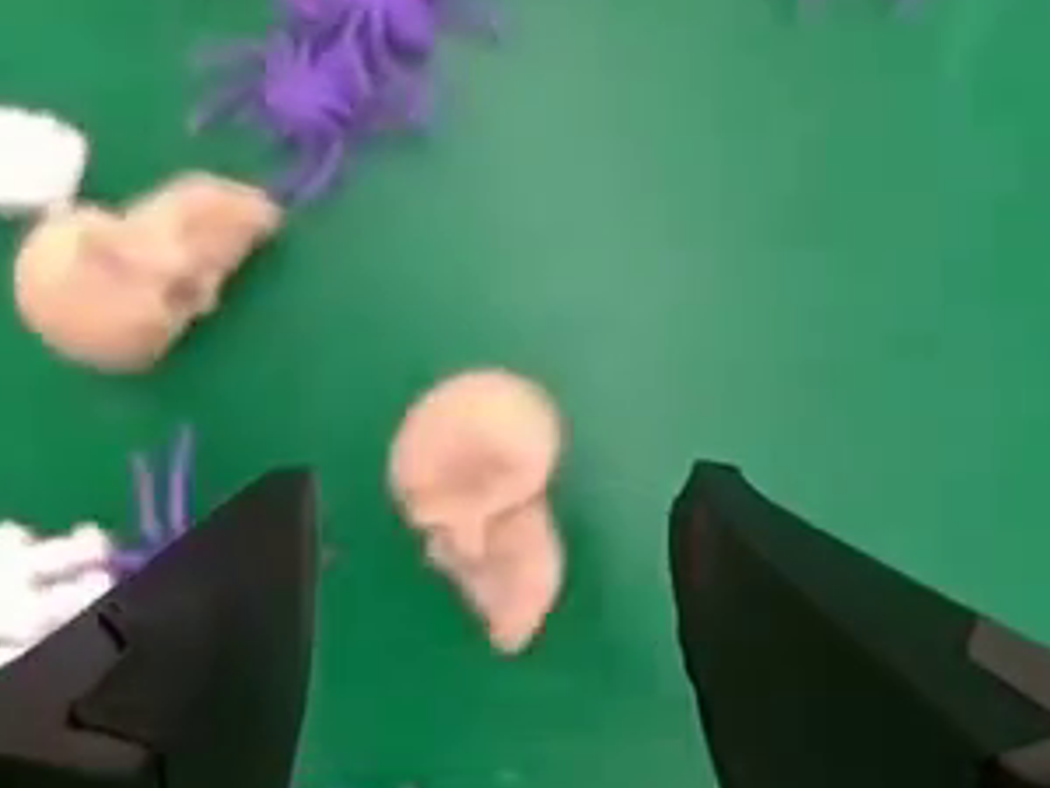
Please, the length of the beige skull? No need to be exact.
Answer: 34 millimetres.
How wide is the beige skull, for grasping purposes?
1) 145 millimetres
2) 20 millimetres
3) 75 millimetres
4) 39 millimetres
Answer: 2
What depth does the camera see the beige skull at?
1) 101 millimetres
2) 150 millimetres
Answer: 2
